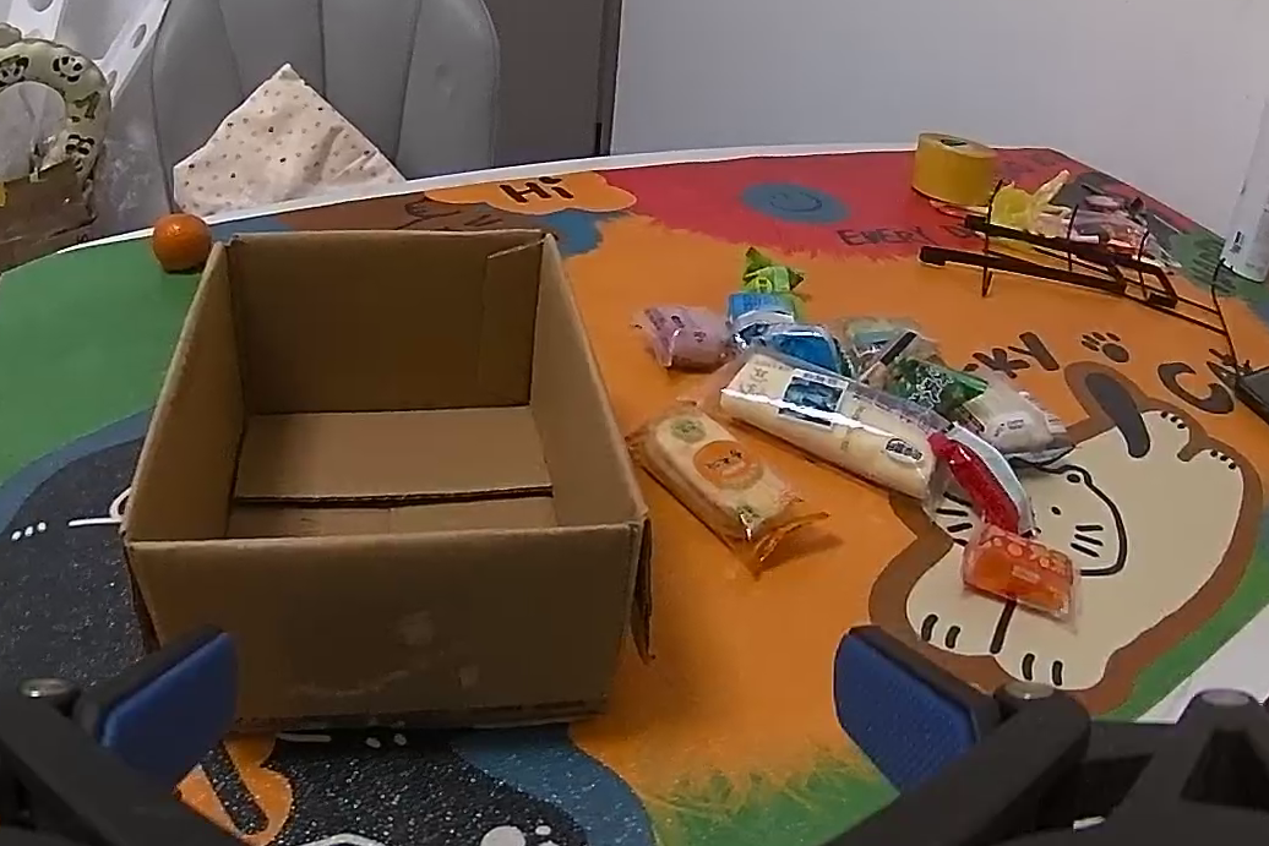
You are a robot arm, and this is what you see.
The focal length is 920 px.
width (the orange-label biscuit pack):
39 mm
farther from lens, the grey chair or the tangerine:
The grey chair
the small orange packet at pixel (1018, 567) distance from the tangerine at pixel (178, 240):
544 mm
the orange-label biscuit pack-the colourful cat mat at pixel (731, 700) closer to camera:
The colourful cat mat
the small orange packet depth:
361 mm
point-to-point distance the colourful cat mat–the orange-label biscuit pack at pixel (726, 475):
111 mm
